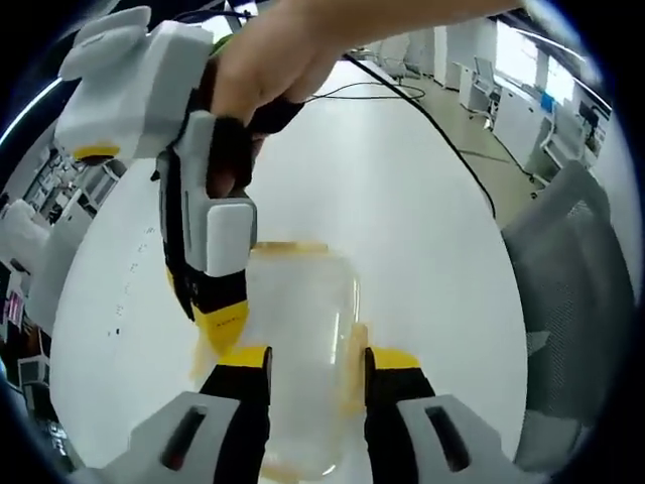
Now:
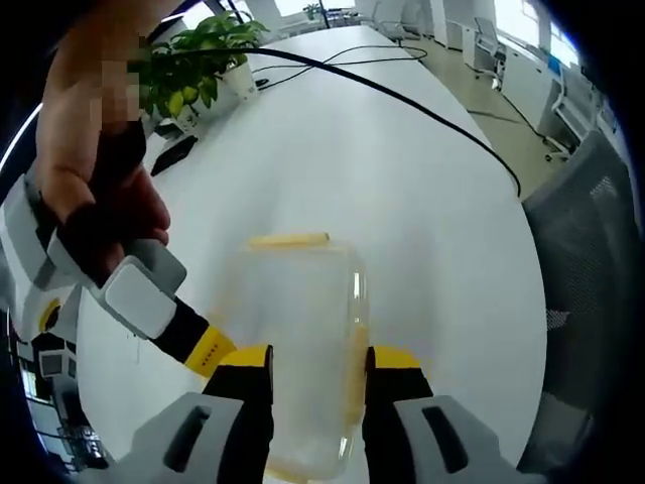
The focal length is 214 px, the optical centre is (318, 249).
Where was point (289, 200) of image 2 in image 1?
[291, 215]
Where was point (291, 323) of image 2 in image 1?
[289, 326]
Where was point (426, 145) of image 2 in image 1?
[418, 175]
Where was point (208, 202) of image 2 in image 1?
hidden
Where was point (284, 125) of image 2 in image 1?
[289, 147]
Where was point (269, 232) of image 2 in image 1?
[271, 242]
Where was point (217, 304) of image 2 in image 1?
hidden
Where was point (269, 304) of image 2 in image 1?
[267, 307]
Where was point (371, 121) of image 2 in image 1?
[369, 151]
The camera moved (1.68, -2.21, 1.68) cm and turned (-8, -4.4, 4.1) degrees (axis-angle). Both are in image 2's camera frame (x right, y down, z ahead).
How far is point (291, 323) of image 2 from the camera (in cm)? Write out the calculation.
In image 1: (289, 326)
Lens distortion: small
Corrected for the turn = (289, 326) rotated by (8, 4.4, -4.1) degrees = (311, 294)
Shift in y = 294 - 323 = -29 px
Pixels from centre = 294 - 249 = 45 px
Depth = (focal length * move down - pixels from centre * move ahead) / shift = (214 * (-2.21) - 45 * 1.68) / (-29) = (-472.94 - 75.6) / (-29) = -548.54 / (-29) = 18.9 cm
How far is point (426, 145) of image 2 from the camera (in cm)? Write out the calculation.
In image 1: (418, 175)
Lens distortion: too large to triangulate
Depth by eye ≈ 24.2 cm
